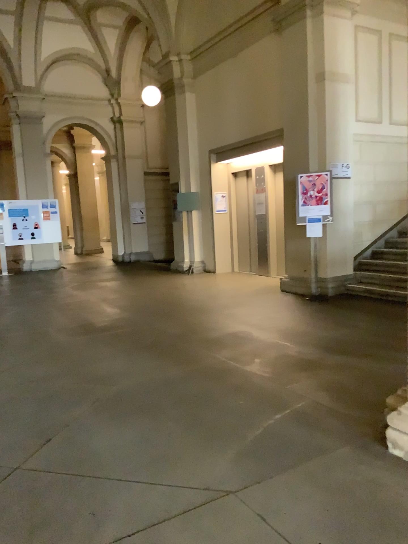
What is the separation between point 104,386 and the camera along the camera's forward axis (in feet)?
11.2

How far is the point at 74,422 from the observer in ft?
9.29

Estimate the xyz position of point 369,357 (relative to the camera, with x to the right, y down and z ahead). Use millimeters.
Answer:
(1389, 758, 3762)

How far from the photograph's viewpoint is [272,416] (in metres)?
2.80

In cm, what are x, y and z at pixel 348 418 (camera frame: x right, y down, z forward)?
(87, 91, 270)

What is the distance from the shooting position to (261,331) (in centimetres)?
473

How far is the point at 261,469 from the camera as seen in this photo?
2.23 meters

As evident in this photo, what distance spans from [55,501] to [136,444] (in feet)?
1.88

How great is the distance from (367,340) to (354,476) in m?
2.27

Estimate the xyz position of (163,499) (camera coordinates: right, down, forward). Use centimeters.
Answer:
(-18, 105, 204)

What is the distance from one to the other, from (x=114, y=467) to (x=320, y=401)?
140 centimetres

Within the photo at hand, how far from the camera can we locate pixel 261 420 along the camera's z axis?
9.04 feet

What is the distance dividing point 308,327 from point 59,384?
8.48 ft

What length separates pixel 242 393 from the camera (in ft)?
10.5

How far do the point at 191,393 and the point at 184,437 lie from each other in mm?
650

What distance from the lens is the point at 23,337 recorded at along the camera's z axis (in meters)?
4.91

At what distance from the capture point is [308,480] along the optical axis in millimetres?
2109
